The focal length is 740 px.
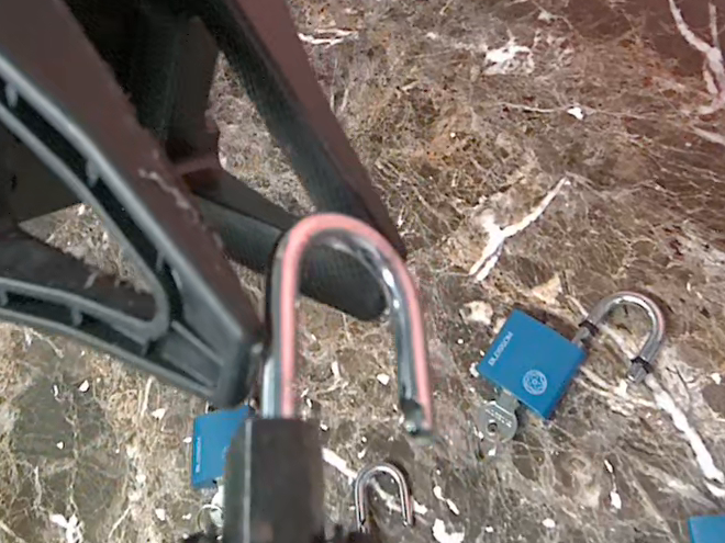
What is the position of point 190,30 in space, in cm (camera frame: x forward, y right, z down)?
(13.8, -3.4, -4.5)

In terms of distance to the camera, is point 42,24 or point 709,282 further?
point 709,282

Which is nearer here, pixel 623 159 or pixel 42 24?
pixel 42 24

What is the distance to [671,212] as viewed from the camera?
1.258 ft

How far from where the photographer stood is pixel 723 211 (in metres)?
0.37

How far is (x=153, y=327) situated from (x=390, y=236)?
0.04 meters

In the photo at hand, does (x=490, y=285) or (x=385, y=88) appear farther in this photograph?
(x=385, y=88)

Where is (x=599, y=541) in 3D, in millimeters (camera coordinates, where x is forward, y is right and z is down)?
(340, 93, 100)

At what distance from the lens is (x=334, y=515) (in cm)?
38.7

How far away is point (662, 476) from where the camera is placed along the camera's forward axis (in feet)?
1.12

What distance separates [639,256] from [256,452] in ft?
1.07

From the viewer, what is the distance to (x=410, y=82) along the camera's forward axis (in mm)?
484

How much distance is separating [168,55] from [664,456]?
282 millimetres

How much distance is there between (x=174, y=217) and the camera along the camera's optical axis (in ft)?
0.31

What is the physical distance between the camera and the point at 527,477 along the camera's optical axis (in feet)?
1.18

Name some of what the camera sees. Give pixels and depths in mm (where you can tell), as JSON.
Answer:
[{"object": "silver shackle", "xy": [403, 335]}, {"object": "black lock", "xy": [277, 504], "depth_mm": 87}]

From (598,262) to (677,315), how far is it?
0.137ft

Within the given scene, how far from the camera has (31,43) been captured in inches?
3.68
